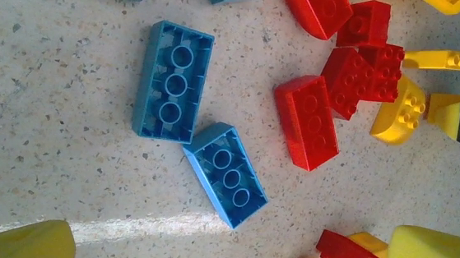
Of the yellow lego at [396, 122] and the blue brick at [217, 155], nearest the camera position is the blue brick.
To fit around the blue brick at [217, 155], the fingers should spread 3.4 cm.
The real-world length of the blue brick at [217, 155] comes to approximately 6.6 cm.
